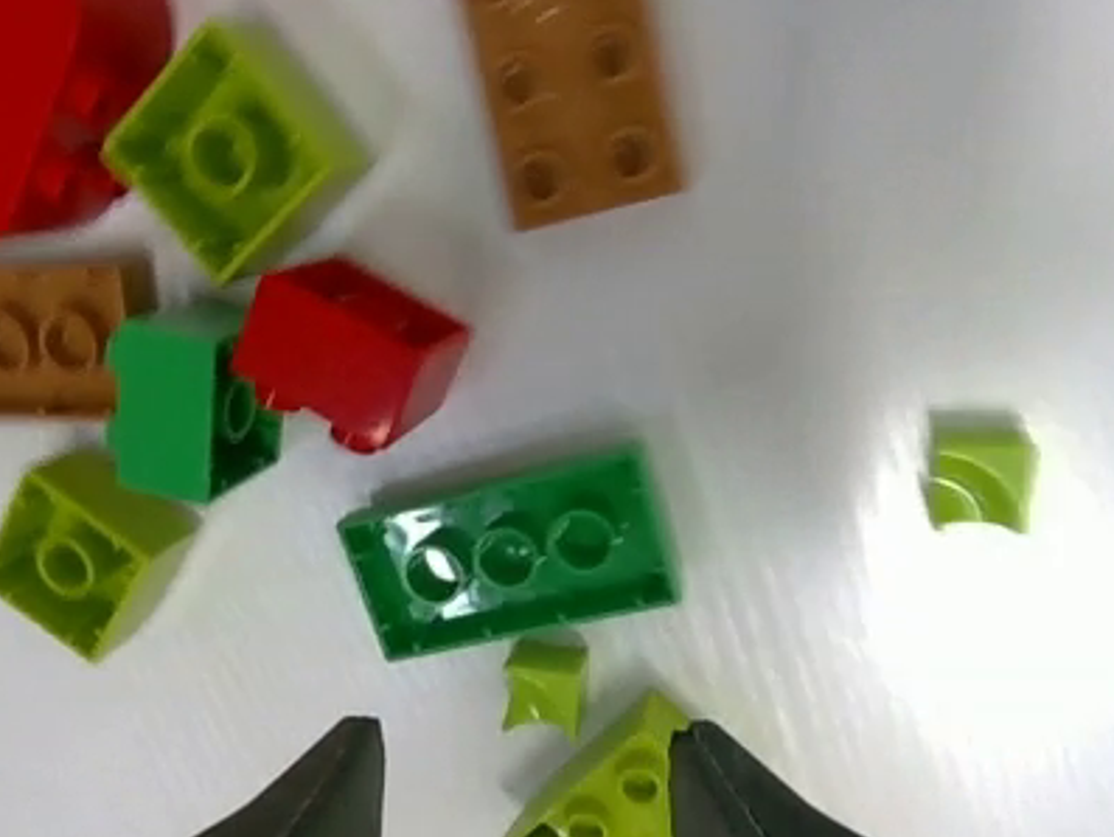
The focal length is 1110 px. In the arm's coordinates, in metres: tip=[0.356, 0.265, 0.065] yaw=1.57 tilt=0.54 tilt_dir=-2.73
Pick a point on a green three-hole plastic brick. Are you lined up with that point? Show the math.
Green three-hole plastic brick: at (559, 546)
Going straight down, the gripper lands at: (614, 559)
Error right in the picture: about -0.010 m
Error up in the picture: about 0.002 m
Picture right, in the arm's axes = (cos(yaw), sin(yaw)) = (cos(1.57), sin(1.57)) = (0.001, 1.000)
Picture up, in the arm's axes = (-sin(yaw), cos(yaw)) = (-1.000, 0.001)
Move = error right * picture right + error up * picture up = -0.010 * (0.001, 1.000) + 0.002 * (-1.000, 0.001) = (-0.002, -0.010) m
New position = tip + move = (0.356, 0.265) + (-0.002, -0.010) = (0.354, 0.255) m
Distance to move = sqrt((-0.002)^2 + (-0.010)^2) = 0.010 m
Lined up (within 0.02 m)? 0.010 < 0.02, so yes
